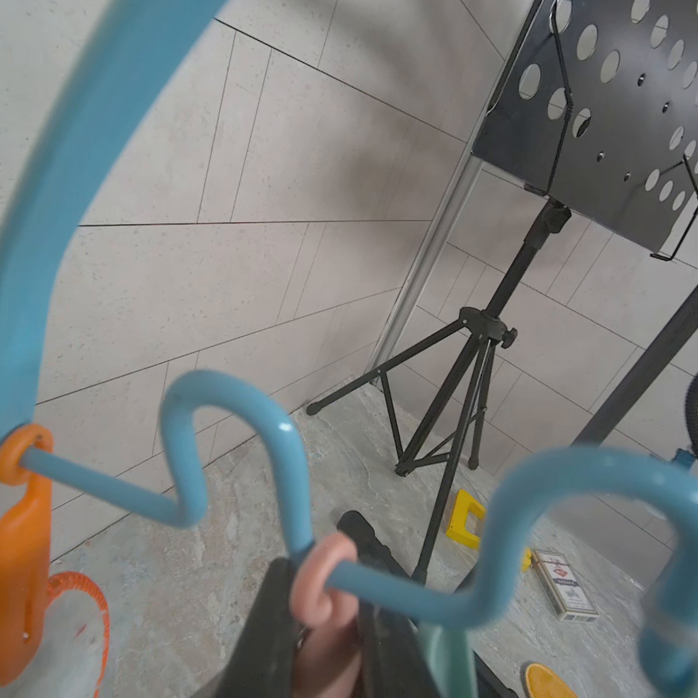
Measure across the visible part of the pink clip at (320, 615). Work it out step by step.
Actual size ≈ 1.1 cm
Edges: (295, 616), (357, 614)
Apparent size = √((357 - 295)² + (616 - 614)²) = 62 px
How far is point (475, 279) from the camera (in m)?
0.805
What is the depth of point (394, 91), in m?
0.458
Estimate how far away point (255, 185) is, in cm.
37.1
